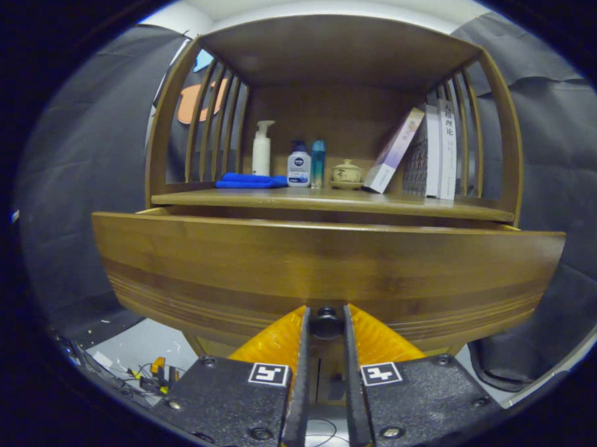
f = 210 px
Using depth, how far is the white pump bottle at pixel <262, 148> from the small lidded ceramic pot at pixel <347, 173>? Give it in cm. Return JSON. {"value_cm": 22.1}
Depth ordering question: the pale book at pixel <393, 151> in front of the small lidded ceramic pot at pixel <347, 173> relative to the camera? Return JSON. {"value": true}
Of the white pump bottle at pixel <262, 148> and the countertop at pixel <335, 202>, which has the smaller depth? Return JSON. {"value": "countertop"}
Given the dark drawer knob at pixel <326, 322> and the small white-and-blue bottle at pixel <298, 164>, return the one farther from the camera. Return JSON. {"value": "small white-and-blue bottle"}
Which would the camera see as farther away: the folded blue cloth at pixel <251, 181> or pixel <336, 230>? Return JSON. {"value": "folded blue cloth at pixel <251, 181>"}
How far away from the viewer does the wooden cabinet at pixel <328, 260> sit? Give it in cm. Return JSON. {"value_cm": 12.8}
